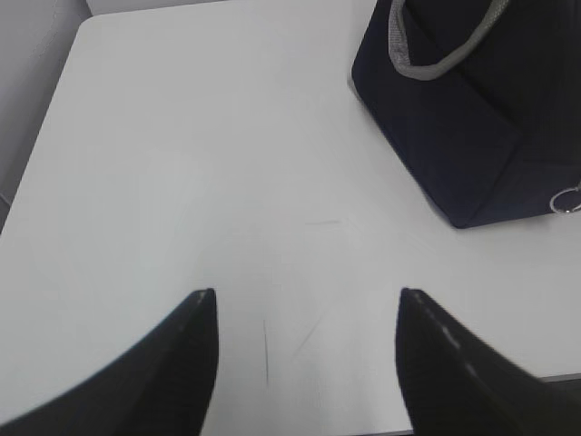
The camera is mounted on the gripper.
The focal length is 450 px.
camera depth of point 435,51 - 39.0 cm
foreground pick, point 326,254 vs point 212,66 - point 326,254
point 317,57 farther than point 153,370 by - 55.2 cm
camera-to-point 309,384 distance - 36.9 cm
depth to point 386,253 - 43.6 cm
